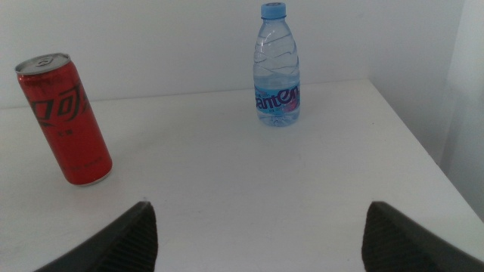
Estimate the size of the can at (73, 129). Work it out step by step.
True size ≈ 15.4 cm
Edges: (38, 56), (98, 181)
Size in pixels = √((98 - 38)² + (181 - 56)²) = 139 px
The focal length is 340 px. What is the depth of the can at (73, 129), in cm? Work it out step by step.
Depth = focal length × true size / size in pixels = 340 × 15.4 / 139 = 37.7 cm
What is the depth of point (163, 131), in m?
0.52
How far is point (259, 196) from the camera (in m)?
0.37
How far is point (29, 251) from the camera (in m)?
0.33
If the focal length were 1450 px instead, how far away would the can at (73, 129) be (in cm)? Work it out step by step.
Depth = focal length × true size / size in pixels = 1450 × 15.4 / 139 = 160.6 cm
